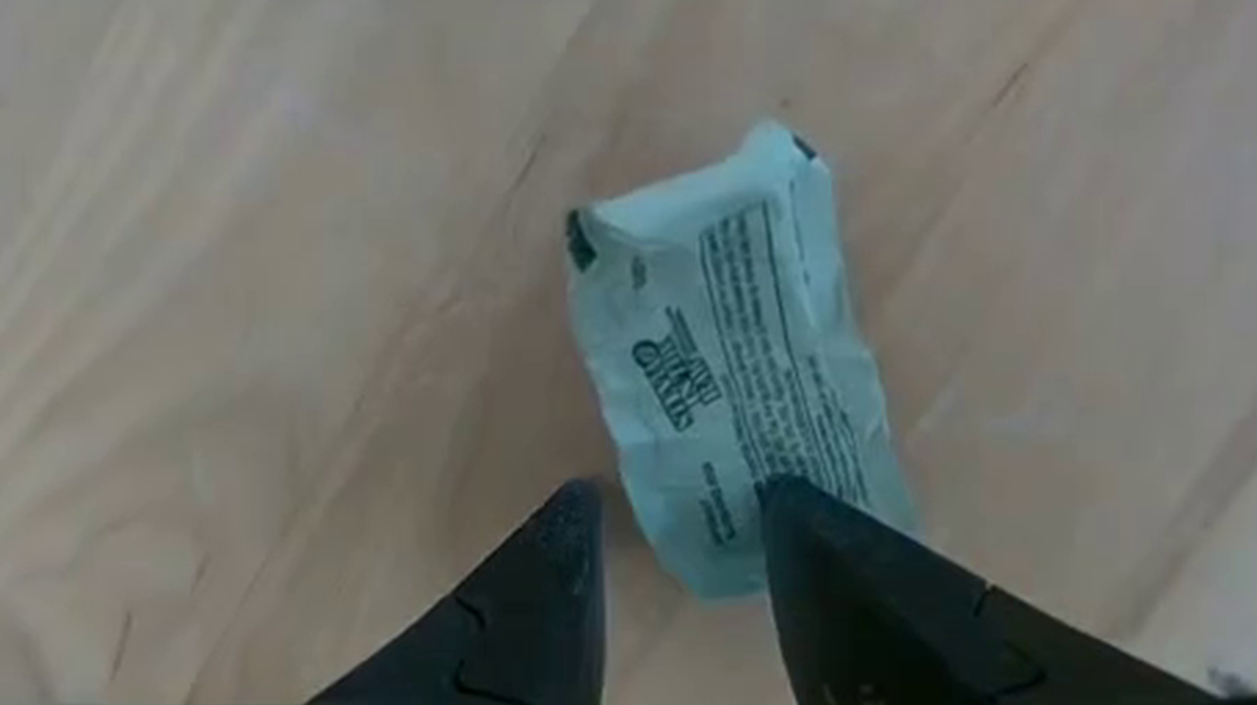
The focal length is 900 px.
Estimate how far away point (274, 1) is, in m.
0.097
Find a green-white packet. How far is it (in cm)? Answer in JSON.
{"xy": [727, 355], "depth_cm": 9.8}
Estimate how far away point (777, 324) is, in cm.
9.8
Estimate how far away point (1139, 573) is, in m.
0.108
